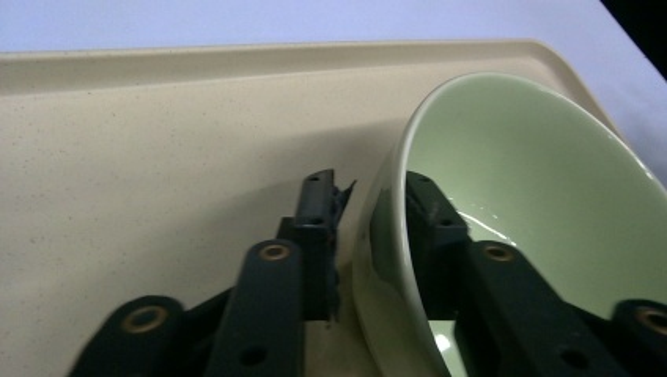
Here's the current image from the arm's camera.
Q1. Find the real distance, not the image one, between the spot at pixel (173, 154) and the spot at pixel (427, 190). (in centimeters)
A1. 9.1 cm.

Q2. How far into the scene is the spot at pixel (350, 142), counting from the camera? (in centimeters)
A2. 16.0 cm.

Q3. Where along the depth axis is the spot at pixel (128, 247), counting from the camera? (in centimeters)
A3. 10.8 cm.

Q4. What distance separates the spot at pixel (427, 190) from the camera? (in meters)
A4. 0.094 m.

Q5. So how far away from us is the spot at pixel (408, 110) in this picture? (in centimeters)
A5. 18.6 cm.

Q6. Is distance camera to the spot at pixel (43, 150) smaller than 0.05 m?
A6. No.

